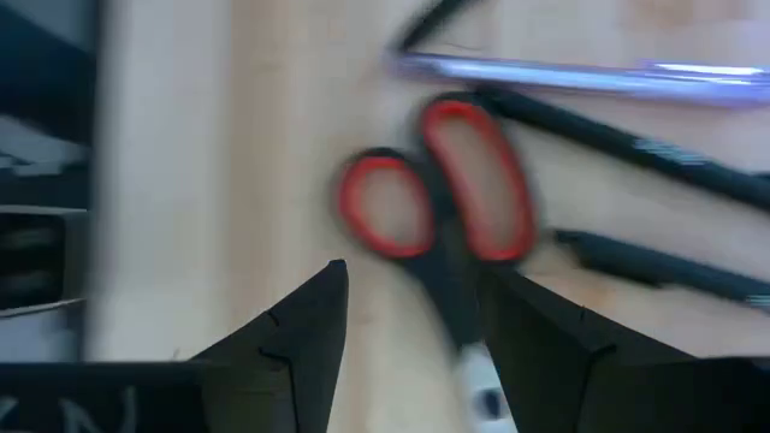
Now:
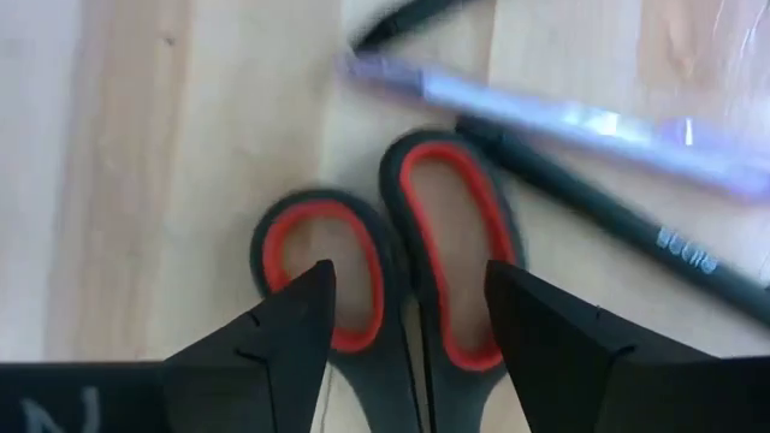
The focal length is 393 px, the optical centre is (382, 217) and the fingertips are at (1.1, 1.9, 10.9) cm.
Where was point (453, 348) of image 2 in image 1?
[485, 248]
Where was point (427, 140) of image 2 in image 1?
[445, 100]
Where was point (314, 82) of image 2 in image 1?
[369, 77]
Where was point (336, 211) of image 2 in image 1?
[390, 163]
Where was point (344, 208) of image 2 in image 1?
[395, 161]
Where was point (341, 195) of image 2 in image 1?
[391, 151]
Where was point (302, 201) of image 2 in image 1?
[369, 157]
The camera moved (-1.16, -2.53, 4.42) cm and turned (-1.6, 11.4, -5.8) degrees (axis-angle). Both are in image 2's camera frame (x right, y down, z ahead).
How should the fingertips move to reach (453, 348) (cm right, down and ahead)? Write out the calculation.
Match in image 1: (485, 248)
Lens distortion: small
With the camera's turn undone = (485, 248) rotated by (1.6, -11.4, 5.8) degrees = (402, 242)
Disparity in y = 242 - 348 = -106 px
Pixels from centre = 242 - 217 = 25 px
Depth = (focal length * move down - pixels from centre * move ahead) / disparity = (393 * (-2.53) - 25 * 4.42) / (-106) = (-994.29 - 110.5) / (-106) = -1104.79 / (-106) = 10.4 cm
Right of the camera = (x - centre x) * depth / focal length = (453 - 382) * 10.4 / 393 = 1.9 cm
Down from the camera = (y - centre y) * depth / focal length = (348 - 217) * 10.4 / 393 = 3.5 cm
From the fingertips = (right, down, depth) - fingertips = (1.9, 3.5, 10.4) - (1.1, 1.9, 10.9) = (0.8, 1.6, -0.5) cm
Between the fingers? maybe
